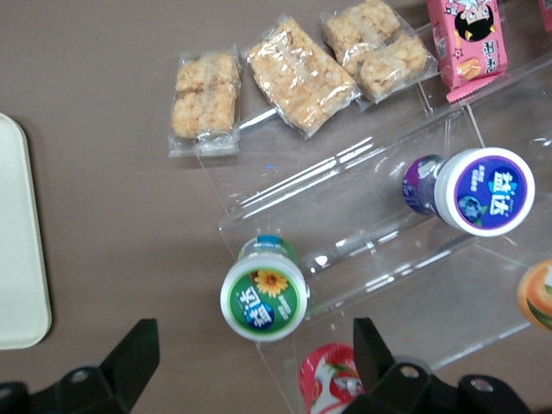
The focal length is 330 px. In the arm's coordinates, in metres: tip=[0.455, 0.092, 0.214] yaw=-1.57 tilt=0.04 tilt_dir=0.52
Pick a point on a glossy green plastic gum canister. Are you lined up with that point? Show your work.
Glossy green plastic gum canister: at (264, 297)
Spot straight below the gripper: (266, 286)
Gap right in the picture ≈ -0.001 m
Gap up in the picture ≈ -0.007 m
Picture right, in the arm's axes = (cos(yaw), sin(yaw)) = (cos(-1.57), sin(-1.57)) = (0.001, -1.000)
Picture up, in the arm's axes = (-sin(yaw), cos(yaw)) = (1.000, 0.001)
Move = gap right · picture right + gap up · picture up = -0.001 · (0.001, -1.000) + (-0.007) · (1.000, 0.001) = (-0.007, 0.001) m
Target = tip + move = (0.455, 0.092) + (-0.007, 0.001) = (0.448, 0.093) m
Distance to move = √((-0.007)² + 0.001²) = 0.007 m
Lined up (within 0.02 m)? 0.007 < 0.02, so yes
